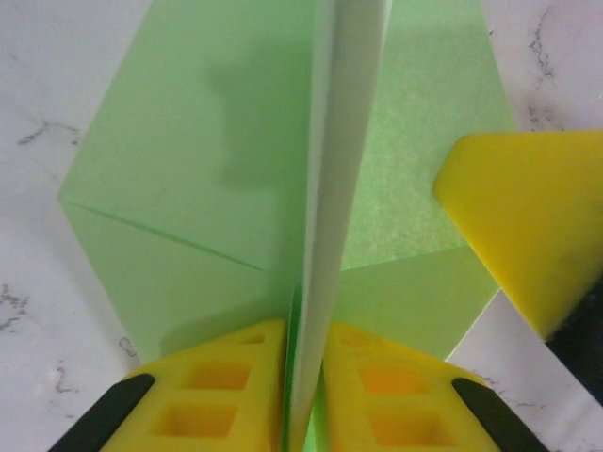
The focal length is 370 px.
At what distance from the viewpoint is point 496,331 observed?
4.89 inches

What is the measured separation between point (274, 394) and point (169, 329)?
3.4cm

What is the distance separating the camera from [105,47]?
0.070 m

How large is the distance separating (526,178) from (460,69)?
45 mm

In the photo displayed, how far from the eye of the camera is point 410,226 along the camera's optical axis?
9.9 centimetres

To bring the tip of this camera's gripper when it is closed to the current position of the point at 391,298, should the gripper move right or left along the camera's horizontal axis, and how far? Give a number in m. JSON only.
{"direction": "right", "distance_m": 0.024}

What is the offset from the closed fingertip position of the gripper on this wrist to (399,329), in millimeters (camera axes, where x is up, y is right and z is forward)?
(-1, 27, 11)

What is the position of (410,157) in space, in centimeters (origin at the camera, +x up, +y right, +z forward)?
(1.7, 2.9, 9.6)

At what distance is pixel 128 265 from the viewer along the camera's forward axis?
0.079 meters

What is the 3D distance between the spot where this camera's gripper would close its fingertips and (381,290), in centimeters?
2.5

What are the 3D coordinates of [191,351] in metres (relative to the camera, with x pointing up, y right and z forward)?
(-0.025, -0.021, 0.072)

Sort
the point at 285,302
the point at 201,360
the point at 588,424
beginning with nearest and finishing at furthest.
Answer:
1. the point at 201,360
2. the point at 285,302
3. the point at 588,424

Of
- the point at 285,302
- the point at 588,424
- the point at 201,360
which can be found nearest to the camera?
the point at 201,360

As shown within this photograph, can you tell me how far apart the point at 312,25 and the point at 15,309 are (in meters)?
0.086

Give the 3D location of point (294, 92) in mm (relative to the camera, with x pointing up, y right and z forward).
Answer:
(30, -1, 83)

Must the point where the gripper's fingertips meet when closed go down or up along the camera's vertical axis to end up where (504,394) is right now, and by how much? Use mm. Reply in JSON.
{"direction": "down", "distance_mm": 32}

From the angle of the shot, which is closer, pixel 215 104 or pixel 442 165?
pixel 215 104

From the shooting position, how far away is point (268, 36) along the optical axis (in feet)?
0.259

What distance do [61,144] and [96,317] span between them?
37 mm

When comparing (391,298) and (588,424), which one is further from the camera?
(588,424)

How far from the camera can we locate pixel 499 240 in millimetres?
67

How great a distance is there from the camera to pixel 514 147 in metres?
0.070

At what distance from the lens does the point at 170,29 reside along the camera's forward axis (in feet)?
0.238

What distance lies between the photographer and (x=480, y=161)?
0.262ft

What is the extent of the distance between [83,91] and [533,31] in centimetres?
11.7

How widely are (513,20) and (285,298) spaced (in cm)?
9.8

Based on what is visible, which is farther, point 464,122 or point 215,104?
point 464,122
